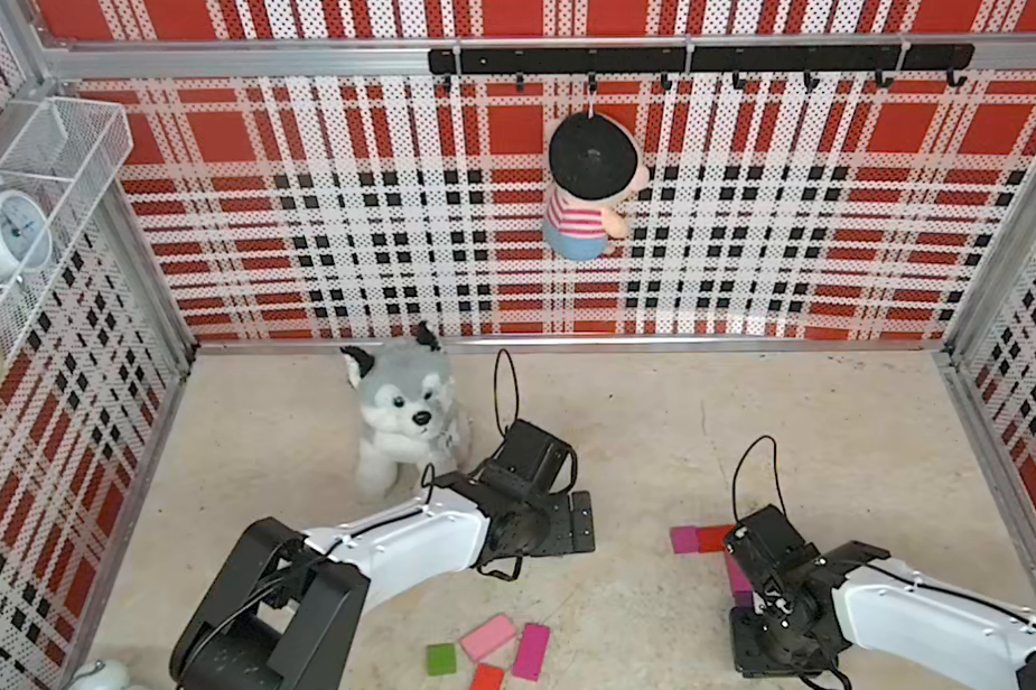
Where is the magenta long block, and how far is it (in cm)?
(532, 649), 93.4 cm
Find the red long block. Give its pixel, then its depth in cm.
(486, 683), 90.1 cm
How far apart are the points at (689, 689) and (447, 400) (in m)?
0.430
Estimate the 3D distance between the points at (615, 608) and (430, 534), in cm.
40.4
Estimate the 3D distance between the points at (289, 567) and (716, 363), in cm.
82.1
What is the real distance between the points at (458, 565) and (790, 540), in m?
0.304
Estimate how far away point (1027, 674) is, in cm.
47.2
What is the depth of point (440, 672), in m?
0.907
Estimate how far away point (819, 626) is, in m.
0.677
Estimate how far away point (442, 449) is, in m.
1.006
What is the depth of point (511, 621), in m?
0.948
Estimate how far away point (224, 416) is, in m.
1.158
